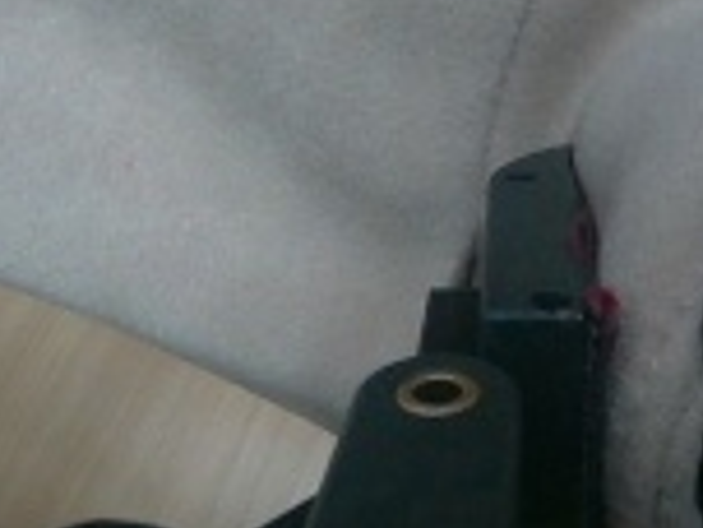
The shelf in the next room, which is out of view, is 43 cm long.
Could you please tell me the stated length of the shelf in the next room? The shelf in the next room is 43 cm long.
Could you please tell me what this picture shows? It is a blurry close-up of dark gripper-like parts, one with a brass-coloured ring around a hole, against pale grey fabric-like material and a light wood-look surface.
Which one is closer up, the point at [122, 67] or the spot at pixel [492, 414]? the spot at pixel [492, 414]
Range to the spot at pixel [289, 53]? 10.2 centimetres
What distance separates the spot at pixel [469, 20] from the camera? 9.9 centimetres
I need the actual distance from the point at [122, 67] to the spot at pixel [469, 113], not the on-screen one. 3.5 centimetres
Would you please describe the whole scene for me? A soft, pale grey material that looks like fabric fills much of the view, with a light wood-grain surface at the lower left. Dark parts, which look like a gripper's, come up from the bottom towards the right, and one has a brass-coloured ring set into it. There are small pinkish-red marks or bits beside the dark part on the right.
